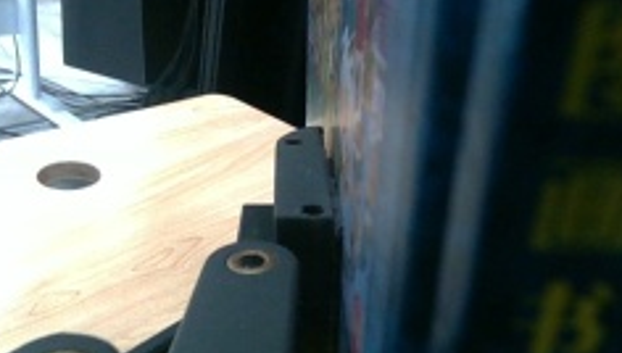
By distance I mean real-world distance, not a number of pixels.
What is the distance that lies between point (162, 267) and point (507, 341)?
367 millimetres

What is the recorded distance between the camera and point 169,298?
0.361 meters

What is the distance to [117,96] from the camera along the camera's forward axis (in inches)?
85.96

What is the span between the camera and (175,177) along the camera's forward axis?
1.632 ft

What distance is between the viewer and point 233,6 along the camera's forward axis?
156.1cm

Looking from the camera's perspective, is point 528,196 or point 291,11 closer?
point 528,196

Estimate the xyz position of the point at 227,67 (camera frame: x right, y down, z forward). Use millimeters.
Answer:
(-237, -312, 1639)

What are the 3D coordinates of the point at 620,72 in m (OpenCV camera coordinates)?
(0.019, -0.006, 0.035)

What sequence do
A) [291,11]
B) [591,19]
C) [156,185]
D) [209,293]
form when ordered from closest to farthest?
[591,19] < [209,293] < [156,185] < [291,11]

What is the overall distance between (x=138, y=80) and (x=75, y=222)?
158.9 cm

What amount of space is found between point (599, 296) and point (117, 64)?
206.3cm

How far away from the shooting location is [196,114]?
2.042 feet

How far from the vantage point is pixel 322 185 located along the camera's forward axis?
104mm

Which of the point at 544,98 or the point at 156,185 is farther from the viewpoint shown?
the point at 156,185

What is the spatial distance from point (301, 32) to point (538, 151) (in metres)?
1.580

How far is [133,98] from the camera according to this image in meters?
2.170

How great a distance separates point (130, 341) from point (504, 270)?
320 mm

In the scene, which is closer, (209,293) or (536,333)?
(536,333)

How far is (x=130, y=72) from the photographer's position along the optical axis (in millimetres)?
1928

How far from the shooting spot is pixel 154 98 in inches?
78.11

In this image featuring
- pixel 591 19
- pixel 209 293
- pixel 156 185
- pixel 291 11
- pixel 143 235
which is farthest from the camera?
pixel 291 11

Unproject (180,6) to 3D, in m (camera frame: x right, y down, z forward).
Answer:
(-0.396, -0.516, 1.744)

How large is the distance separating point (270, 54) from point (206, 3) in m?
0.221
